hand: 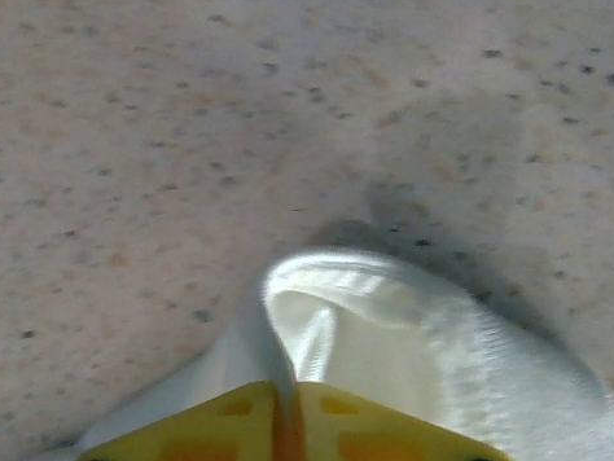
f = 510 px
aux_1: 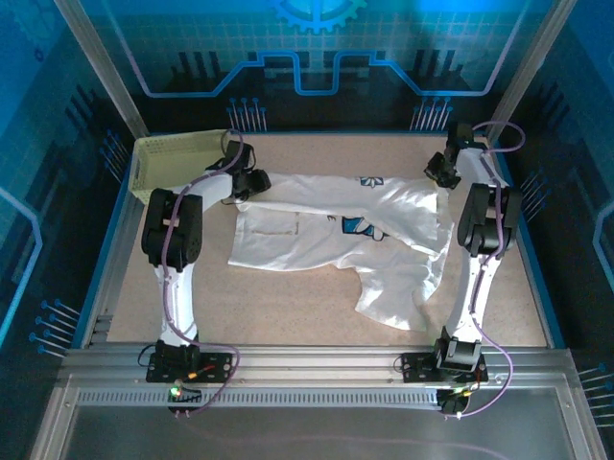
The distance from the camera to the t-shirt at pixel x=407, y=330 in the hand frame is 11.2 cm.
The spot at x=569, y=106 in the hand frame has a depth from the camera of 10.3 cm.
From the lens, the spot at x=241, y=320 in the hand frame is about 12.5 cm away.
